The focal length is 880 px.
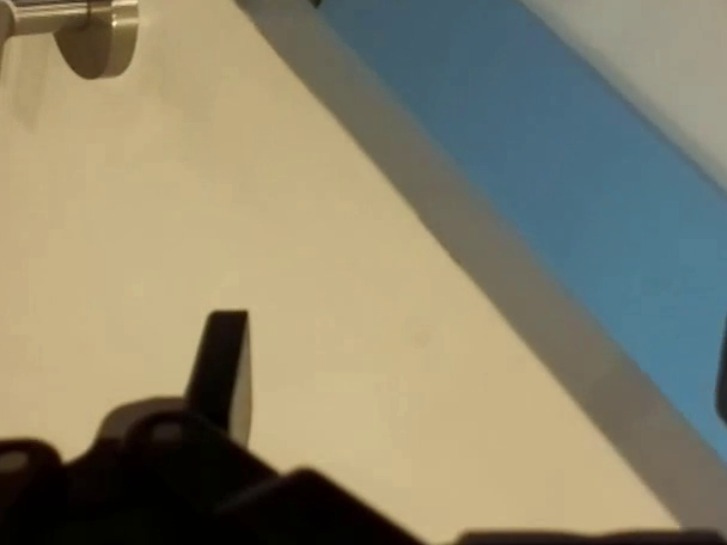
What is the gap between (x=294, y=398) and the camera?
35.5 centimetres

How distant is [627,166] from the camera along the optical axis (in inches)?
57.97

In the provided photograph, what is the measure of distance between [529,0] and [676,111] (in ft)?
0.307

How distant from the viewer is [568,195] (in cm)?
157.9

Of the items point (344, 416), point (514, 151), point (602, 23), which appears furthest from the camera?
point (514, 151)

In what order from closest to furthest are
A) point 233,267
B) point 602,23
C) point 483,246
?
point 483,246 → point 233,267 → point 602,23

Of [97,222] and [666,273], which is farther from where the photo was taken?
[666,273]

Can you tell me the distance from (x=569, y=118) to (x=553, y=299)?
1.341 m

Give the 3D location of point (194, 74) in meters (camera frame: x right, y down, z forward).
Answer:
(-0.070, -0.081, 0.354)

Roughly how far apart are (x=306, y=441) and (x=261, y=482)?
0.262 meters

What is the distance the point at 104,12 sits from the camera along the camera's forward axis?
37.4cm

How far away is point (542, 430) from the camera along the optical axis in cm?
26.1

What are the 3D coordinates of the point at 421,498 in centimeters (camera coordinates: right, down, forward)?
(2.0, 7.8, 30.9)

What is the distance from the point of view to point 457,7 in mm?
1732

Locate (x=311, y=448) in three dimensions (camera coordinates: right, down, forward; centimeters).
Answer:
(-2.1, 7.1, 35.5)

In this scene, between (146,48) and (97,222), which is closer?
(146,48)

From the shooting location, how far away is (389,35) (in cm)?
188.5

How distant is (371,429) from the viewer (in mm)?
323

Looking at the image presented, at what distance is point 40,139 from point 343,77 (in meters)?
0.250

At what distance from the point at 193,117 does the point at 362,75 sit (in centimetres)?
8.4

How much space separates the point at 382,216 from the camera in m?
0.290

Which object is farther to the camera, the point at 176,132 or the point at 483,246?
the point at 176,132

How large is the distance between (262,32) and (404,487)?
0.563ft
